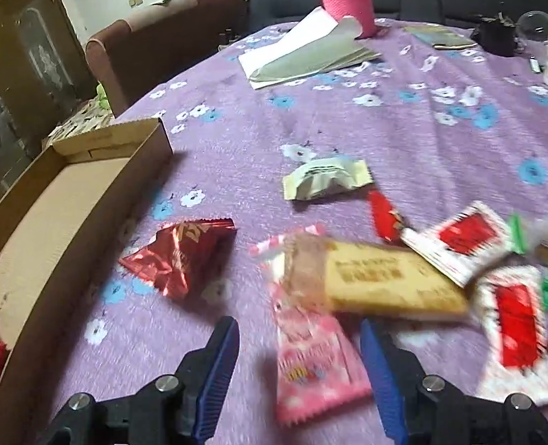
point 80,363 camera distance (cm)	15
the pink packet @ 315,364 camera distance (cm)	11
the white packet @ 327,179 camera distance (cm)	18
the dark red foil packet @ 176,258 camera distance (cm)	15
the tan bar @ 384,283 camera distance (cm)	12
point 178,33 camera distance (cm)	125
